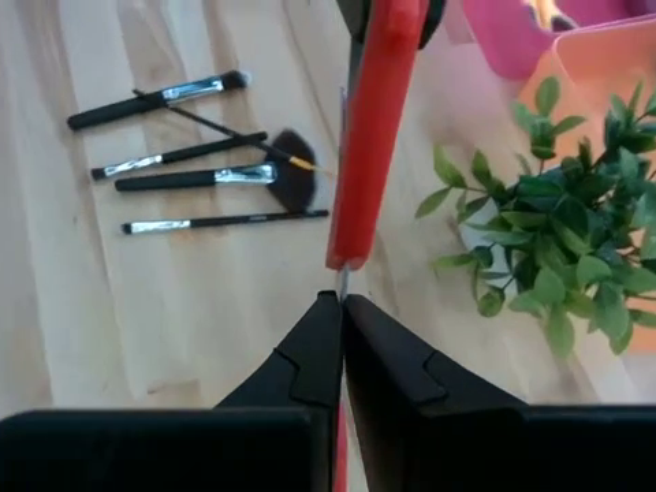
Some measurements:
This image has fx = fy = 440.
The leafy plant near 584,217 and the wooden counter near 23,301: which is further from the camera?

the wooden counter

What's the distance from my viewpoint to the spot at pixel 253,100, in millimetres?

approximately 362 millimetres

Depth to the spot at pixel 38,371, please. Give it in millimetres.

approximately 276 millimetres

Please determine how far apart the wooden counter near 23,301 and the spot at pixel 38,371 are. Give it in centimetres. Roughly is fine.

approximately 5 centimetres

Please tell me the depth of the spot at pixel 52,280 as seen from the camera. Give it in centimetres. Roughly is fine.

approximately 29 centimetres

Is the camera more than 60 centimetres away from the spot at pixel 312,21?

no

